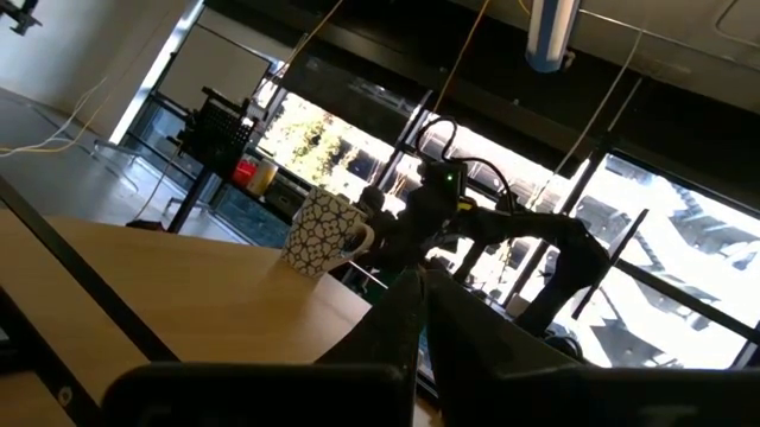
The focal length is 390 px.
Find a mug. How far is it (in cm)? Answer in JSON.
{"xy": [328, 221], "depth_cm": 48.6}
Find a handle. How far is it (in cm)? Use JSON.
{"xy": [334, 262], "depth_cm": 50.2}
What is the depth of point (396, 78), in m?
3.391
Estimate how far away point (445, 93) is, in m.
3.197
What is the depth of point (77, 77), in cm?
346.3
